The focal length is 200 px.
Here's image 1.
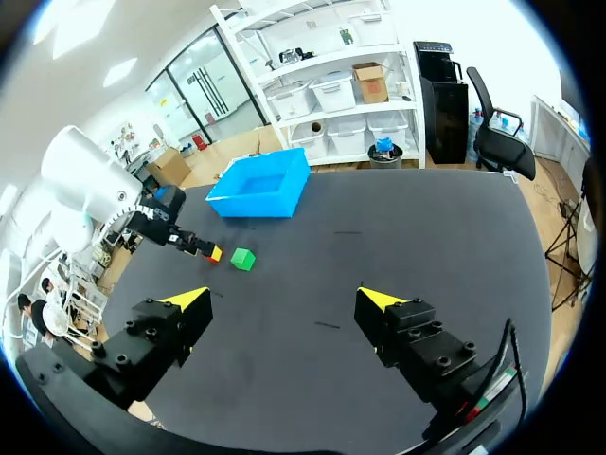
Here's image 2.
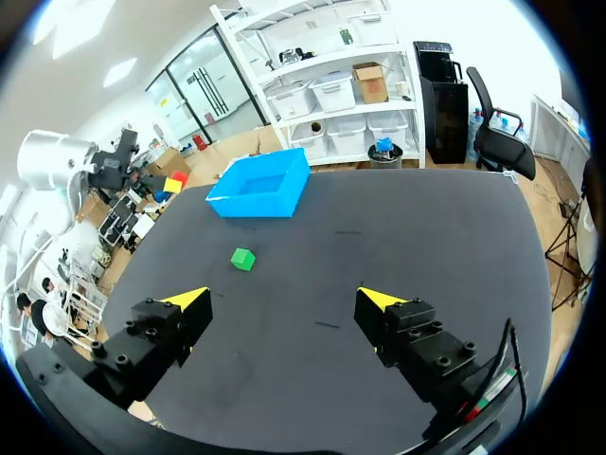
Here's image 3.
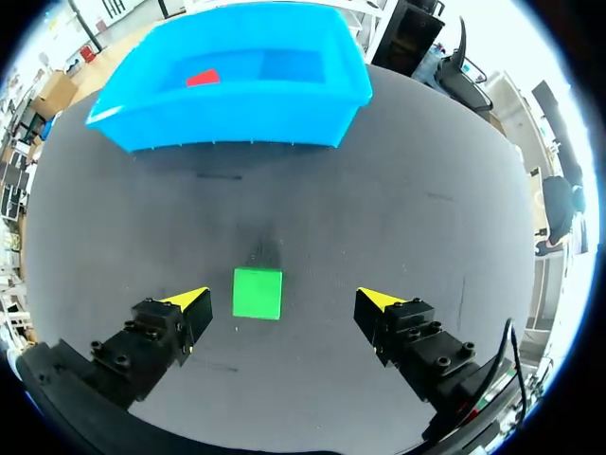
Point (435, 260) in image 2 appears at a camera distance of 24 centimeters.
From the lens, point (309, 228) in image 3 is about 15 centimeters away.
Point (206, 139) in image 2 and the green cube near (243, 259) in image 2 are 458 centimeters apart.
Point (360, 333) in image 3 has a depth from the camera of 13 centimeters.
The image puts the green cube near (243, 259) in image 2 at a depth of 35 centimeters.
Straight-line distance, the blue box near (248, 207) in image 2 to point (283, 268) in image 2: 17 centimeters.
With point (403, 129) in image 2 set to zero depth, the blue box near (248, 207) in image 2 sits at -72 centimeters.
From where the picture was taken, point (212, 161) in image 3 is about 15 centimeters away.
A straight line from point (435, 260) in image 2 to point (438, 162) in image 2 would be 155 centimeters long.
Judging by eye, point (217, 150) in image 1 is 344 centimeters from the camera.
